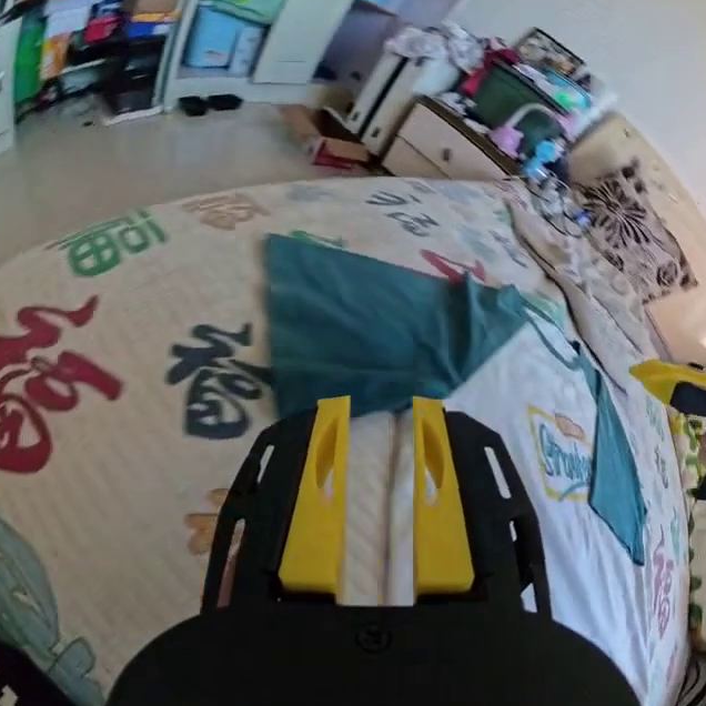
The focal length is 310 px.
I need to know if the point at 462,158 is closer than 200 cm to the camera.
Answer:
yes
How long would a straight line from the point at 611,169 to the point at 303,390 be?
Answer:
About 1510 mm.
